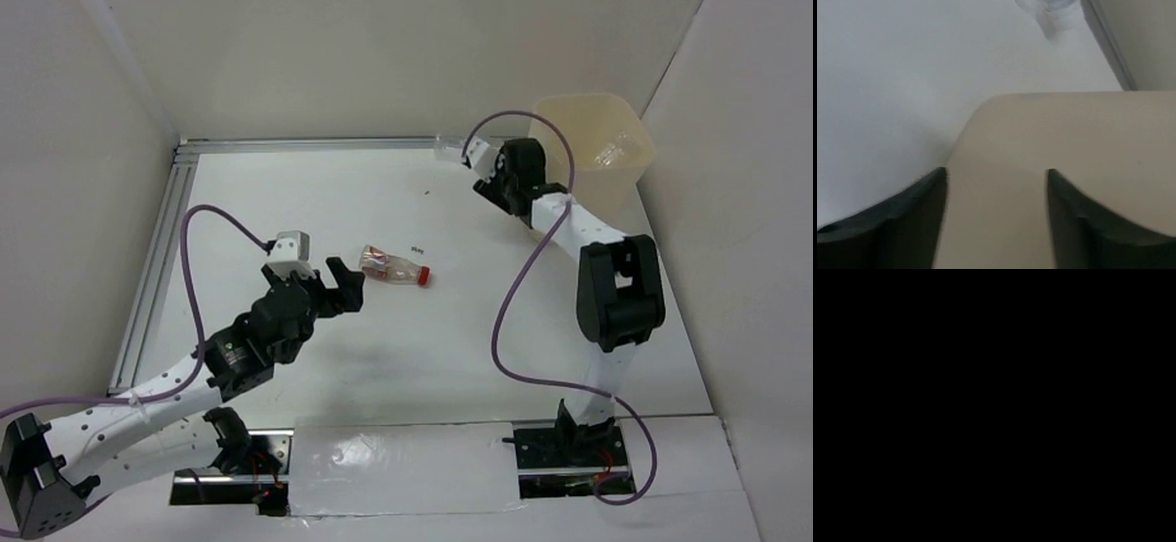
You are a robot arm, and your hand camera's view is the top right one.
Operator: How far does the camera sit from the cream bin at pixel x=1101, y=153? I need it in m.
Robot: Roughly 0.162 meters
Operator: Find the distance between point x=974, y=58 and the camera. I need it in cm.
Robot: Roughly 26.6 centimeters
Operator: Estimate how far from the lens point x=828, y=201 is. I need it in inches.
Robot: Roughly 8.5 inches
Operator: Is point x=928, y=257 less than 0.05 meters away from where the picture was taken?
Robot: No
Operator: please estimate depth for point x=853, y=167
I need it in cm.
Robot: Roughly 22.2 centimeters
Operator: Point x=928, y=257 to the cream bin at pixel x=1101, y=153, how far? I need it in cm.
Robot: Roughly 10.1 centimeters
